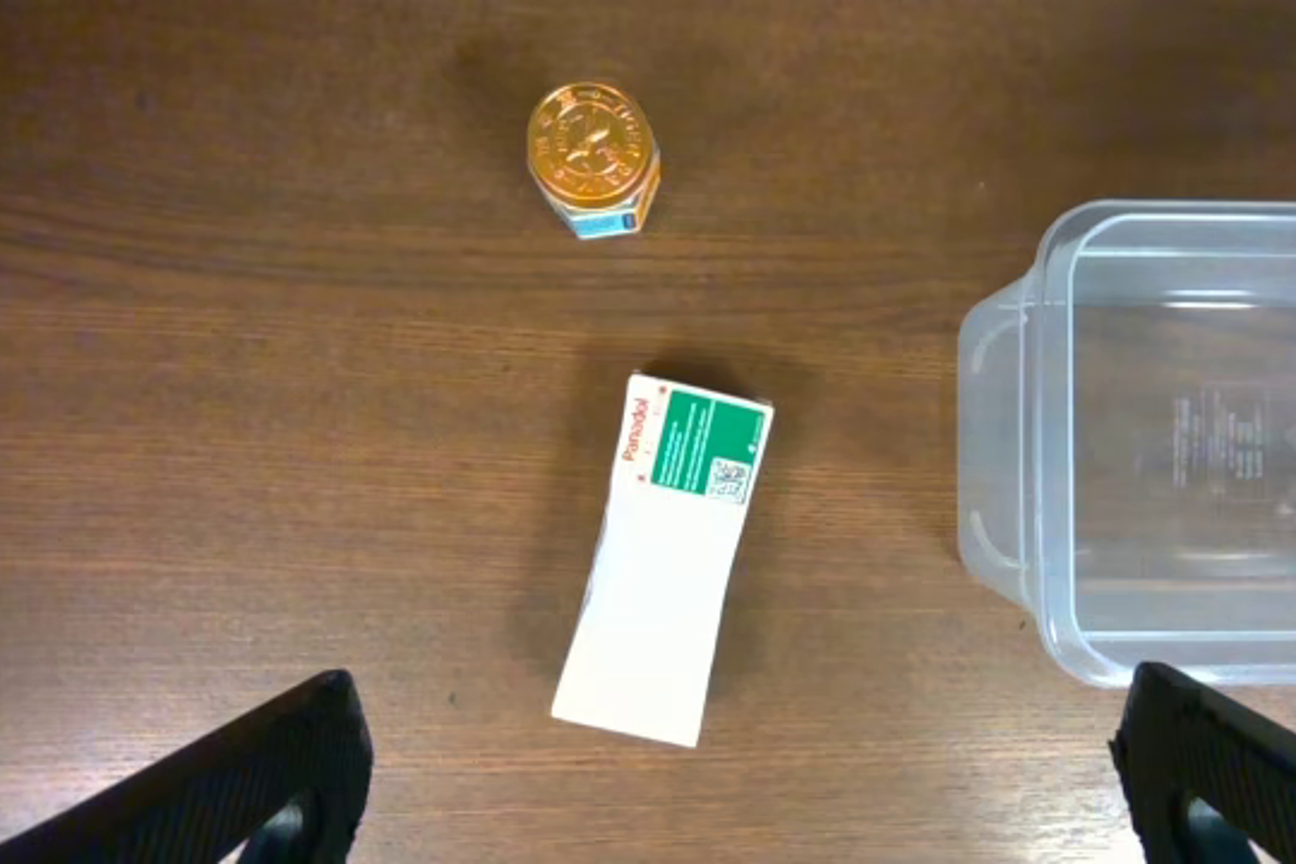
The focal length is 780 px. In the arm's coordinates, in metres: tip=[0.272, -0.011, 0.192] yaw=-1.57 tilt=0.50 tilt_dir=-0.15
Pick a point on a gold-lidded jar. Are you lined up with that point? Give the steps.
Gold-lidded jar: at (591, 147)
Where the gripper would land: (708, 550)
Offset right in the picture ≈ -0.038 m
Offset up in the picture ≈ 0.129 m
Picture right, in the arm's axes = (cos(yaw), sin(yaw)) = (cos(-1.57), sin(-1.57)) = (0.001, -1.000)
Picture up, in the arm's axes = (-sin(yaw), cos(yaw)) = (1.000, 0.001)
Move = offset right × picture right + offset up × picture up = -0.038 × (0.001, -1.000) + 0.129 × (1.000, 0.001) = (0.129, 0.038) m
New position = tip + move = (0.272, -0.011) + (0.129, 0.038) = (0.401, 0.027) m
Distance to move = √(0.129² + 0.038²) = 0.134 m
Lined up (within 0.02 m)? 0.134 ≥ 0.02, so no
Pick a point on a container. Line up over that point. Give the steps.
Container: at (1237, 370)
Where the gripper would land: (708, 550)
Offset right in the picture ≈ 0.217 m
Offset up in the picture ≈ 0.069 m
Picture right, in the arm's axes = (cos(yaw), sin(yaw)) = (cos(-1.57), sin(-1.57)) = (0.001, -1.000)
Picture up, in the arm's axes = (-sin(yaw), cos(yaw)) = (1.000, 0.001)
Move = offset right × picture right + offset up × picture up = 0.217 × (0.001, -1.000) + 0.069 × (1.000, 0.001) = (0.069, -0.217) m
New position = tip + move = (0.272, -0.011) + (0.069, -0.217) = (0.341, -0.228) m
Distance to move = √(0.069² + (-0.217)²) = 0.228 m
Lined up to begin with (within 0.02 m)? 0.228 ≥ 0.02, so no
